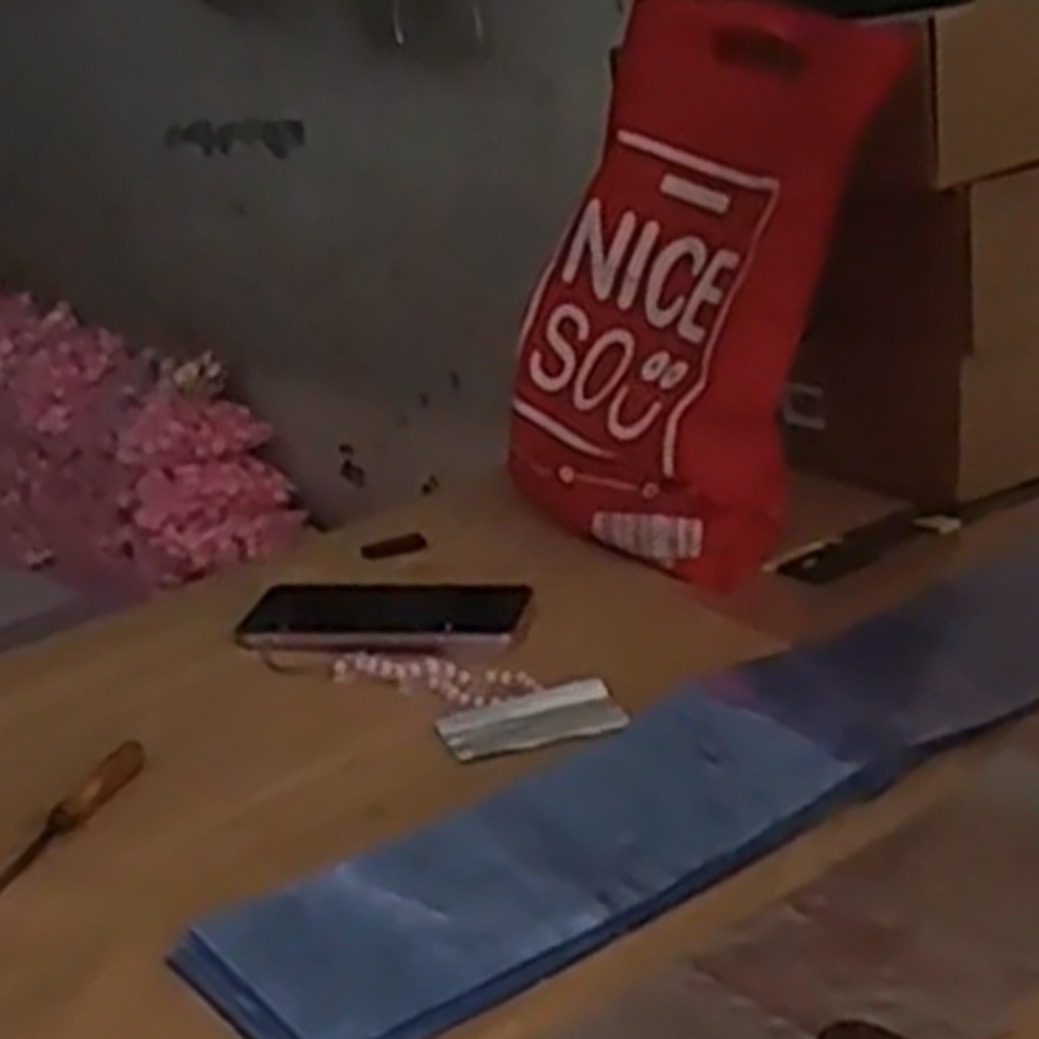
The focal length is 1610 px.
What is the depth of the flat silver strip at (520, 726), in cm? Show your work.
Edge pixels: (442, 743), (614, 699)
Physical size: about 8.8 cm
Apparent size = sqrt((614 - 442)^2 + (743 - 699)^2) = 178 px
Distance from the camera = focal length * physical size / apparent size = 1610 * 8.8 / 178 = 79.6 cm
